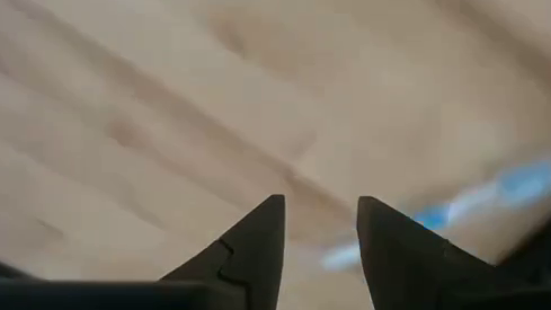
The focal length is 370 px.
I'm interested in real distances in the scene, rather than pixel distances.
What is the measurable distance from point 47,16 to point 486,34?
0.811 ft

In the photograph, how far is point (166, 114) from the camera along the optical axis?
0.232 m

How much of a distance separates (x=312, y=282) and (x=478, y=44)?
199 mm

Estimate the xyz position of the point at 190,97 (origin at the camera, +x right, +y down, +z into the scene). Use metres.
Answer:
(-0.051, -0.035, 0.226)

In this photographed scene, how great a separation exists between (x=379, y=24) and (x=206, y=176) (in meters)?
0.144

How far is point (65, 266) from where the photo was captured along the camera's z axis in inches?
11.56

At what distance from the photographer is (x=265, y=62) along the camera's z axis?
0.212m

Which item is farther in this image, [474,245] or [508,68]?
[474,245]

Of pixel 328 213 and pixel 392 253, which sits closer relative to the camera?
pixel 392 253

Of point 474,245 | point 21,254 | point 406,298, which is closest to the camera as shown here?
point 406,298

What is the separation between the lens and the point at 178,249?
27.8 cm

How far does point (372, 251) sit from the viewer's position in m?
0.093

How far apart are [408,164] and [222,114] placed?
0.122 metres

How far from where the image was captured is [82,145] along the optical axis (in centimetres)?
24.7

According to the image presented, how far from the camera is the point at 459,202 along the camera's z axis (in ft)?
0.786

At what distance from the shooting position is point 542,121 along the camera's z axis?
212mm

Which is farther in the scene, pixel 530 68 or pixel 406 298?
pixel 530 68

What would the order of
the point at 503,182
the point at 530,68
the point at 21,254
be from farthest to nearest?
the point at 21,254 → the point at 503,182 → the point at 530,68

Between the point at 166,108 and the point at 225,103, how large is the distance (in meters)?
0.038

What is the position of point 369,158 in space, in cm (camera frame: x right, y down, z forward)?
(6.0, 0.2, 23.2)

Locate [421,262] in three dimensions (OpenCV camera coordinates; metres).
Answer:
(0.027, 0.020, 0.067)

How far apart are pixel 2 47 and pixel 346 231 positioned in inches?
9.65

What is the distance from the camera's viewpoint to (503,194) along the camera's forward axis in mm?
234
